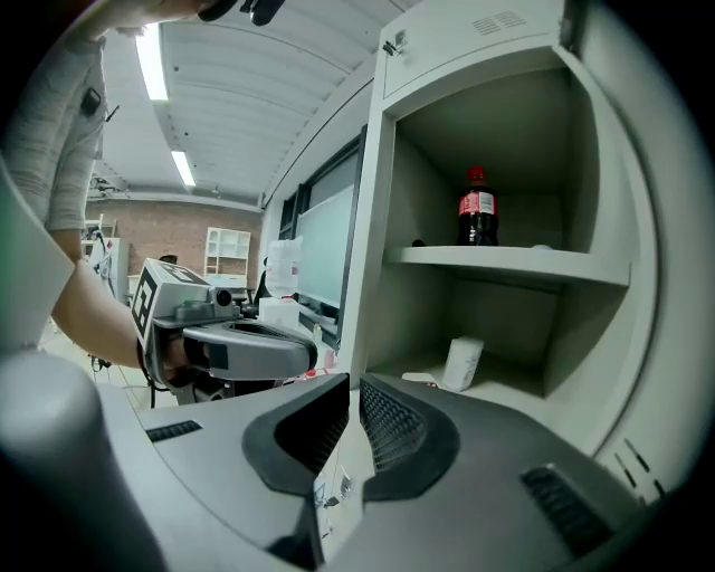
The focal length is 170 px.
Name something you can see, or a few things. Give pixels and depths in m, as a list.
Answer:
- cola bottle (477, 212): 0.197 m
- white tub (460, 363): 0.228 m

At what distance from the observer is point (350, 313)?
219 millimetres

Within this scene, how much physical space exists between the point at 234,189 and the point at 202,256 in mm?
1692

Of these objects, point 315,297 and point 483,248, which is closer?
point 483,248

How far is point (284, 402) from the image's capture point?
6.4 centimetres

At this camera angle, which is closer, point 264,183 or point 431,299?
point 431,299

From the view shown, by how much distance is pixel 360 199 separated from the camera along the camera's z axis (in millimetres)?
210

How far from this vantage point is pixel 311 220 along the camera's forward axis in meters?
2.276

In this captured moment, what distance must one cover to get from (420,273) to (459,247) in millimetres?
166

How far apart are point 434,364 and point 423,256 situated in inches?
9.33

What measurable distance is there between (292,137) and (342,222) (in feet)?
5.069

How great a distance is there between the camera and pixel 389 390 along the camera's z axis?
82mm

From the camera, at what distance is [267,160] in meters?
2.175

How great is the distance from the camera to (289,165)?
2.117m

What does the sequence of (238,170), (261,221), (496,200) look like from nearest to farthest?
(496,200)
(238,170)
(261,221)

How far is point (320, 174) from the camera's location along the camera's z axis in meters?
2.193

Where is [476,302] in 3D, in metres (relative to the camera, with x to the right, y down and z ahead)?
(0.352, 0.033, 0.421)

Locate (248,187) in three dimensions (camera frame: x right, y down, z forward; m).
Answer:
(-2.298, -2.267, 2.994)
